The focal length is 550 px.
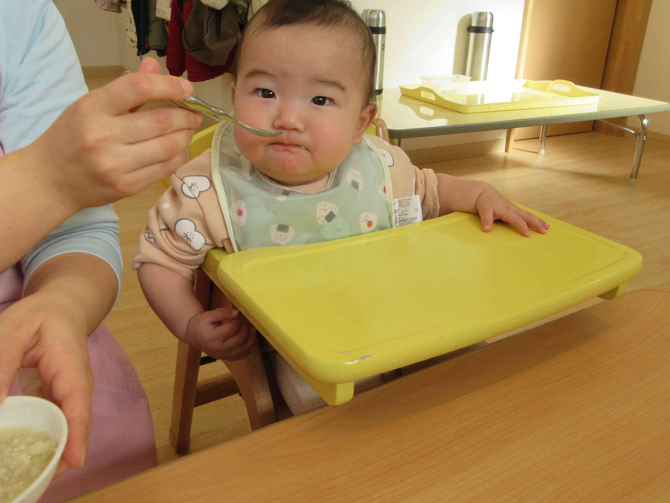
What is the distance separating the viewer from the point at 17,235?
0.42m

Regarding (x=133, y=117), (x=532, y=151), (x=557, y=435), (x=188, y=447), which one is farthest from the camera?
(x=532, y=151)

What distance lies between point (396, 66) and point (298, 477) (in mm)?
2578

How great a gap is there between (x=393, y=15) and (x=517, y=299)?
239 cm

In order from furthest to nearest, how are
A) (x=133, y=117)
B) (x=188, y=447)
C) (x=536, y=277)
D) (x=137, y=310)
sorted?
(x=137, y=310) > (x=188, y=447) > (x=536, y=277) > (x=133, y=117)

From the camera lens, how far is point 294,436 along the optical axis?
47cm

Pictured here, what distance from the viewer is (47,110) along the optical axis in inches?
24.9

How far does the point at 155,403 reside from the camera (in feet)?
4.12

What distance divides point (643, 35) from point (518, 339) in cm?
363

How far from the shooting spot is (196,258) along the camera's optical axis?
0.72 meters

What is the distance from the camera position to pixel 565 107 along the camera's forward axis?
94.6 inches

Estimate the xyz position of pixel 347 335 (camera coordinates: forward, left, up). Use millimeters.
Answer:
(464, -11, -71)

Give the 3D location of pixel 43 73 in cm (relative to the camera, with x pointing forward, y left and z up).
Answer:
(64, 33, 20)

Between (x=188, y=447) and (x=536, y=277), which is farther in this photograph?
(x=188, y=447)

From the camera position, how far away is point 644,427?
48 cm

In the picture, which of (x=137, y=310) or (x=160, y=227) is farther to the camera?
(x=137, y=310)

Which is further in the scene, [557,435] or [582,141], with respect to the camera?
[582,141]

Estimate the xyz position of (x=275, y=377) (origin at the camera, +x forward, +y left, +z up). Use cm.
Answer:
(81, 9, -19)

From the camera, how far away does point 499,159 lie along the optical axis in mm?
3117

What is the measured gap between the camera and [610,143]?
3.52m

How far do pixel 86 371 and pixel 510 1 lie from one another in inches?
122

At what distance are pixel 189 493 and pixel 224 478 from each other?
1.1 inches

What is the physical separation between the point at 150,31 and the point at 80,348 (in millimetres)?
2864
